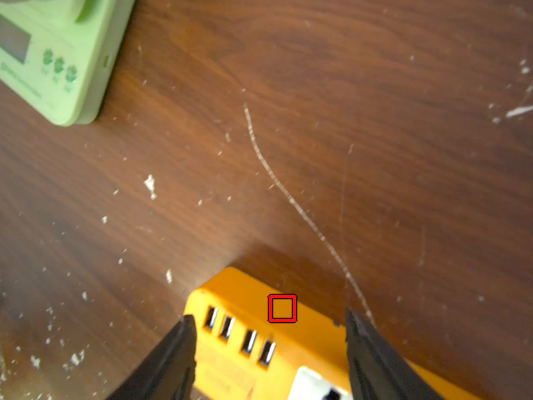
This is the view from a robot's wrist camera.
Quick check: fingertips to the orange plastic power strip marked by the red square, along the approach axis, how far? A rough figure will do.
19 mm

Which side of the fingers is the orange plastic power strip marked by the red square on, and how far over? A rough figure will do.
right: 9 mm

